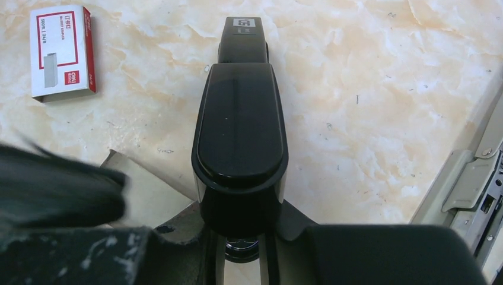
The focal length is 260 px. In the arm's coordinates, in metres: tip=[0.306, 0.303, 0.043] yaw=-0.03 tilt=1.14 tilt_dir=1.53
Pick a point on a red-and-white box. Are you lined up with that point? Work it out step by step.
Red-and-white box: pixel (60, 23)
Spot straight below the gripper: (244, 179)
Offset right in the picture ~ -0.136 m
Offset up in the picture ~ 0.114 m
Picture right, in the arm's axes = (cos(yaw), sin(yaw)) = (cos(-0.03), sin(-0.03)) = (1.000, -0.030)
Picture up, in the arm's axes = (-sin(yaw), cos(yaw)) = (0.030, 1.000)
Move = offset right * picture right + offset up * picture up = -0.136 * (1.000, -0.030) + 0.114 * (0.030, 1.000) = (-0.133, 0.118) m
Goal = tip + move = (0.306, 0.303) + (-0.133, 0.118) = (0.173, 0.421) m
Distance to move = sqrt((-0.133)**2 + 0.118**2) = 0.178 m
Lined up (within 0.02 m)? 0.178 >= 0.02, so no
